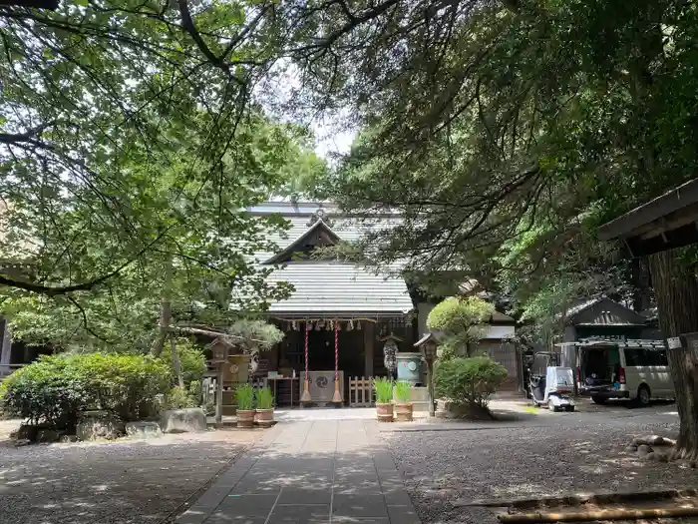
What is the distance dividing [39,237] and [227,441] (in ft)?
16.4

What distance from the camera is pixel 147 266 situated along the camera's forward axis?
7.29 m

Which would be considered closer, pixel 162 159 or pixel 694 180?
pixel 694 180

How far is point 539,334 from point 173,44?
15.0m

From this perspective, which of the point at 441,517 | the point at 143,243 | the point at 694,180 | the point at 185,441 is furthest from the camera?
the point at 185,441

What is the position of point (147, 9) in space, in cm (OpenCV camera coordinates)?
(-199, -249, 532)

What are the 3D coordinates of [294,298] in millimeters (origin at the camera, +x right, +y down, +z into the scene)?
(-1675, 1137, 16641)

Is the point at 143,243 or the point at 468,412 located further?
the point at 468,412

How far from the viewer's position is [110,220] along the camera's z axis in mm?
6832

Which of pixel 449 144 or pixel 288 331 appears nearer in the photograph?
pixel 449 144

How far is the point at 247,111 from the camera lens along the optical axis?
20.1 feet

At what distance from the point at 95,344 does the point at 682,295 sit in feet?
29.6

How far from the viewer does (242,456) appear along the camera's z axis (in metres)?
8.23

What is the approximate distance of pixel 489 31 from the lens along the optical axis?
7039 millimetres

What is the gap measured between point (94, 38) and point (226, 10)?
1.37m

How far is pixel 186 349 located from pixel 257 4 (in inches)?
398

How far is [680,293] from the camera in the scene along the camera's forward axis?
7.04 m

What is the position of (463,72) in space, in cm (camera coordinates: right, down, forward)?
(142, -235, 670)

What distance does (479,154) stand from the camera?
7.30 m

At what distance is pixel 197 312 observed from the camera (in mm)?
8258

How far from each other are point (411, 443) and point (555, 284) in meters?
6.76

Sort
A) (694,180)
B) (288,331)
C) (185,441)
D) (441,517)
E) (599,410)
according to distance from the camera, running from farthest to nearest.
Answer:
1. (288,331)
2. (599,410)
3. (185,441)
4. (441,517)
5. (694,180)

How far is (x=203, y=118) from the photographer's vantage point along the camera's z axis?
6.21 metres
